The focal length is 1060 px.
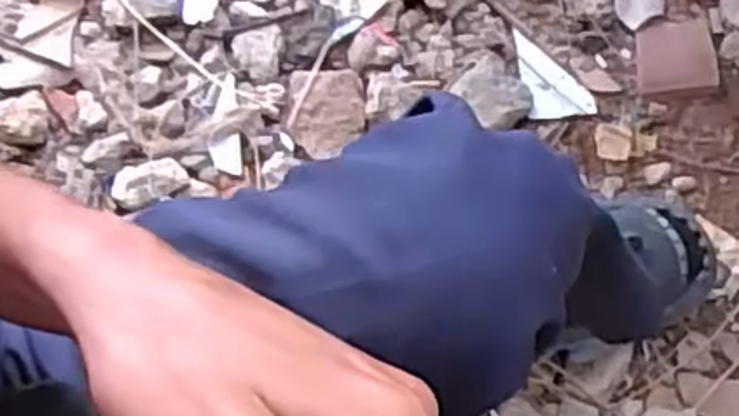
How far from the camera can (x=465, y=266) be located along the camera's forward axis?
44.1 centimetres

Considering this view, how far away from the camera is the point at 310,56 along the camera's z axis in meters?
1.138

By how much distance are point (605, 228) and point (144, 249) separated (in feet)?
0.912

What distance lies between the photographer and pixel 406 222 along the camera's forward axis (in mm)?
447

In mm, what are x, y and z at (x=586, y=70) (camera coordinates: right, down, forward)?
(231, -146, 1125)

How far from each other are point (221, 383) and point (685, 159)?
89.7 centimetres

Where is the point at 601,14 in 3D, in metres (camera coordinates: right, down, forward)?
(0.252, -0.209, 1.144)

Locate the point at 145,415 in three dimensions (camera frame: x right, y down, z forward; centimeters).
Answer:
(-5.8, 5.4, 28.4)

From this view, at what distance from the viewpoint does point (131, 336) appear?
0.294 m

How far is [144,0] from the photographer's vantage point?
1144mm

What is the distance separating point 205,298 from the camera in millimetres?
303

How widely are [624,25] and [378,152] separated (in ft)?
2.423

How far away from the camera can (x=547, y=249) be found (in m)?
0.450

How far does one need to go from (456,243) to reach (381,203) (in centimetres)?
3.8

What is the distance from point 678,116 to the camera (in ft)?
3.629

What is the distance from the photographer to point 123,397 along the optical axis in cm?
28.8
